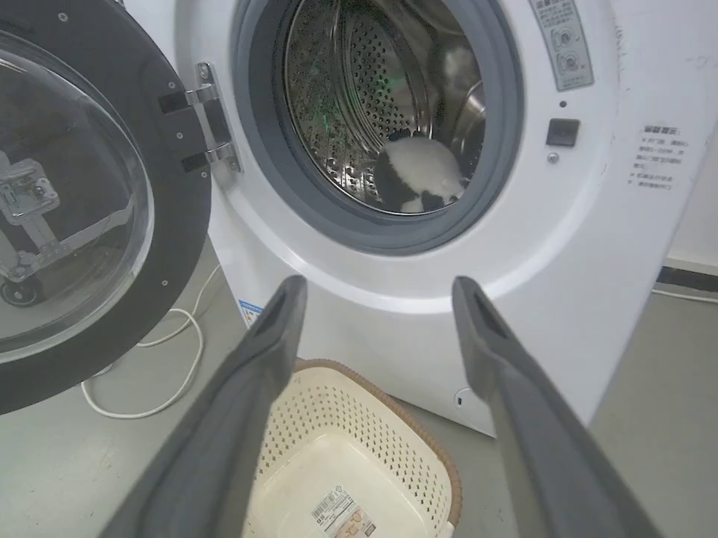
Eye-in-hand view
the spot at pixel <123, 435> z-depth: 66.6 centimetres
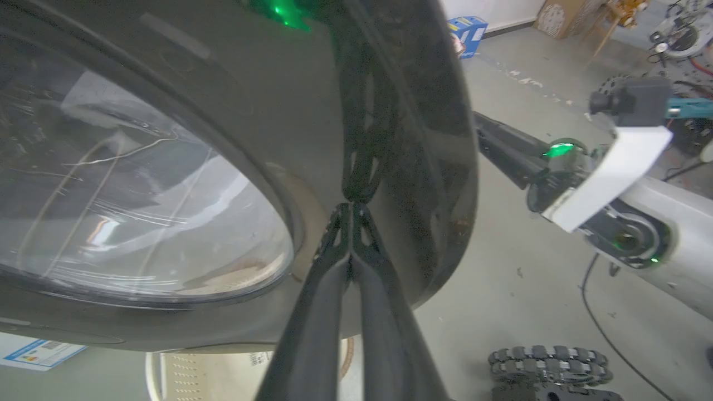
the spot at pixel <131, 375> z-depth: 47.3 centimetres
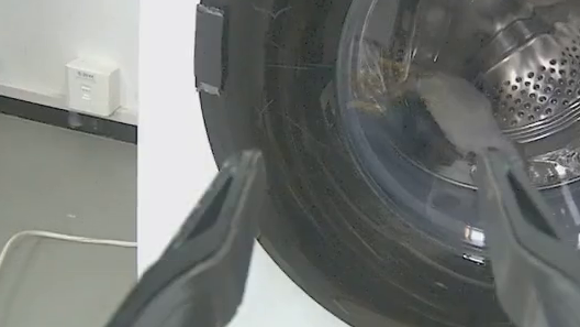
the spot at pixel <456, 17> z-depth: 39.5 centimetres
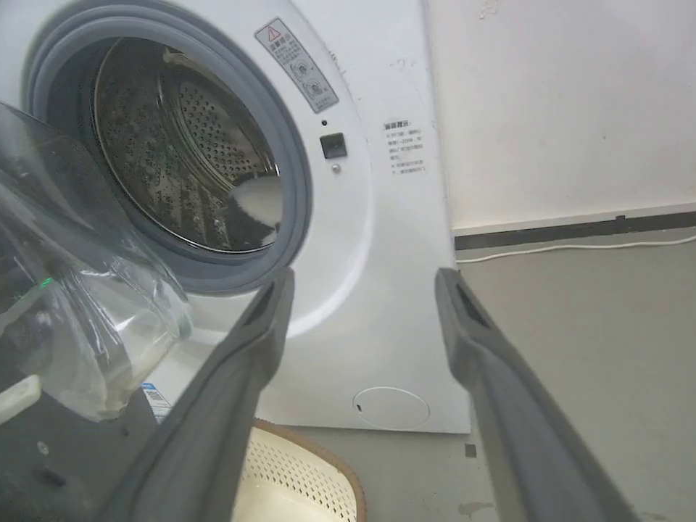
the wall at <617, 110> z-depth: 70.6 centimetres
